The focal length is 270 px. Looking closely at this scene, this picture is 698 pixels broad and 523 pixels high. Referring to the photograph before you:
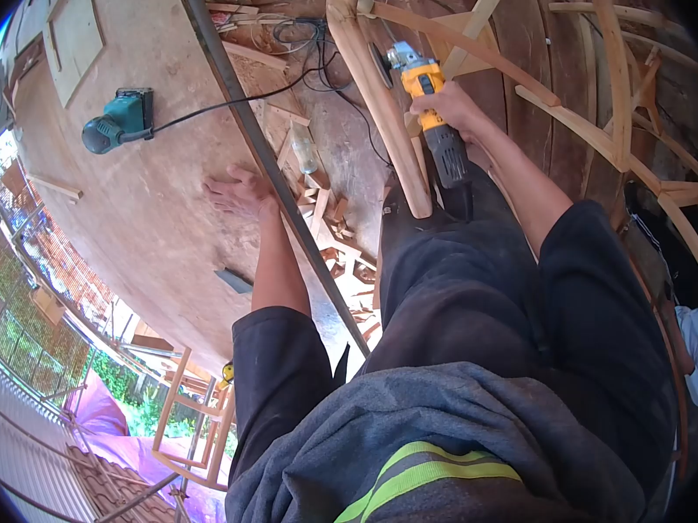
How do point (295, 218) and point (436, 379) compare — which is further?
point (295, 218)

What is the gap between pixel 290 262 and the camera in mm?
412

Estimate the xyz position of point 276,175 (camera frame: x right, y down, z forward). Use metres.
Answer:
(-0.144, -0.172, 0.500)

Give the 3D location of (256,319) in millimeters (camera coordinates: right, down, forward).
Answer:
(-119, 76, 325)

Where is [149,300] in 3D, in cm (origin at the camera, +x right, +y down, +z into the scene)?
(-85.5, 17.2, 90.9)

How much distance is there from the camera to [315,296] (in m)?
0.717

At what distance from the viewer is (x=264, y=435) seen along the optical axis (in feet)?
0.742

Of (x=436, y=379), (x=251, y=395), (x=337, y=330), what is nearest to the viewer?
(x=436, y=379)

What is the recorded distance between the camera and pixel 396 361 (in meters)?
0.258

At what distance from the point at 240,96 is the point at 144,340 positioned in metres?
2.830

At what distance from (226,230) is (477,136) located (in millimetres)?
542

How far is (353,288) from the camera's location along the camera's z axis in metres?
1.746

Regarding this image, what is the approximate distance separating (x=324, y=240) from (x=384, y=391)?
1.322 metres

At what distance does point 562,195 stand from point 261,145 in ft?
1.654

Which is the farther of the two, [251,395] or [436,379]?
[251,395]

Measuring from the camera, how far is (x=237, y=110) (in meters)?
0.378

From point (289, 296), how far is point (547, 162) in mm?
1396

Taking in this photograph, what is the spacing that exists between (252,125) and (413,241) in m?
0.449

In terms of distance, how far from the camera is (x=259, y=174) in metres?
0.447

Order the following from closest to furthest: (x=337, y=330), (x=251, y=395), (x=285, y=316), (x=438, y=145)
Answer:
(x=251, y=395)
(x=285, y=316)
(x=438, y=145)
(x=337, y=330)

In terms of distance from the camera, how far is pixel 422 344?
10.26 inches

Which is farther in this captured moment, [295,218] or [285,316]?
[295,218]

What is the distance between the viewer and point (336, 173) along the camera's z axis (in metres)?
1.251
